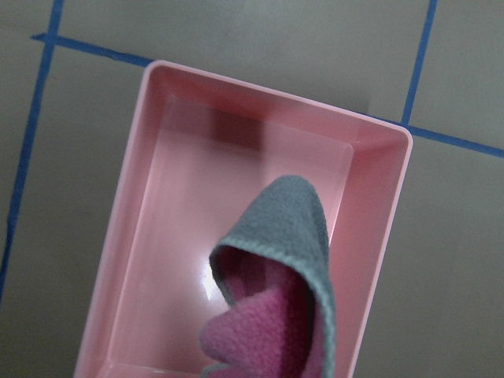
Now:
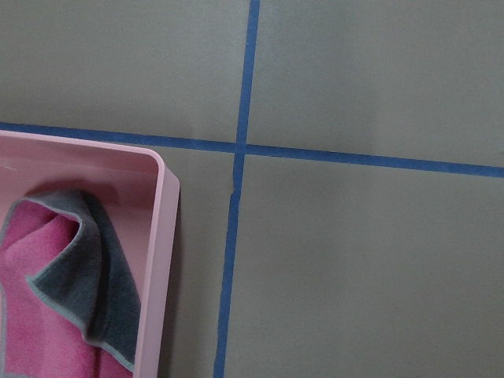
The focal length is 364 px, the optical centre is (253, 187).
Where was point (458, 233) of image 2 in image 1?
out of view
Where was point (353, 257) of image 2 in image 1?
[471, 224]
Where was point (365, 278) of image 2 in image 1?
[476, 240]
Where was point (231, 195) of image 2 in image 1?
hidden
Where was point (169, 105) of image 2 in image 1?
[354, 82]
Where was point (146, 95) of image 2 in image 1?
[336, 70]
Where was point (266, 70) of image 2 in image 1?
[433, 65]
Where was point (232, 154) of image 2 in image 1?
hidden
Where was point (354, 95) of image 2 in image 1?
[493, 98]
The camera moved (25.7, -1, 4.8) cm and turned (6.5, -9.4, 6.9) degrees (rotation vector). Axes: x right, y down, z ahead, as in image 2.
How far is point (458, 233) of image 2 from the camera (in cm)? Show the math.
Match in image 1: out of view, so can't triangulate
Depth by eye ~ 35.7 cm
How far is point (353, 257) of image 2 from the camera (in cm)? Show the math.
Match in image 1: (471, 224)
Lens distortion: small
Without the rotation = (471, 224) rotated by (-6.5, 9.4, -6.9) degrees = (572, 239)
Disparity in x = 572 - 353 = 219 px
Pixels from centre = 572 - 253 = 319 px
Depth = (focal length * move right - pixels from centre * move ahead) / disparity = (364 * 25.7 - 319 * 4.8) / 219 = (9354.8 - 1531.2) / 219 = 7823.6 / 219 = 35.7 cm
